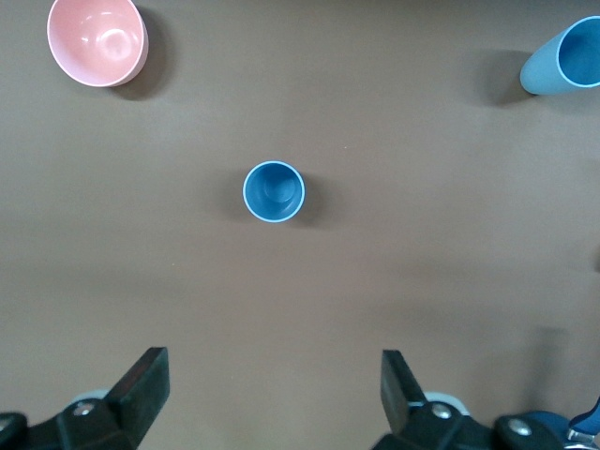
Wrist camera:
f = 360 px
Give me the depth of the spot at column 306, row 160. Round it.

56 cm

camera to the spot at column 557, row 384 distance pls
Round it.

60 cm

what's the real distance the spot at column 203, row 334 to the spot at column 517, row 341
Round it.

52 cm

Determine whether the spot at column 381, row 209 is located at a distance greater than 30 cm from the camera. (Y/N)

Y

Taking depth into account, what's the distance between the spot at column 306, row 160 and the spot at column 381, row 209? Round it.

14 cm

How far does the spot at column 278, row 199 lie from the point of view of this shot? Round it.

57 cm

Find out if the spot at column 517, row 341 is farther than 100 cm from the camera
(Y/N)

N

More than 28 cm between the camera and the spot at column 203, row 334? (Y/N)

Y

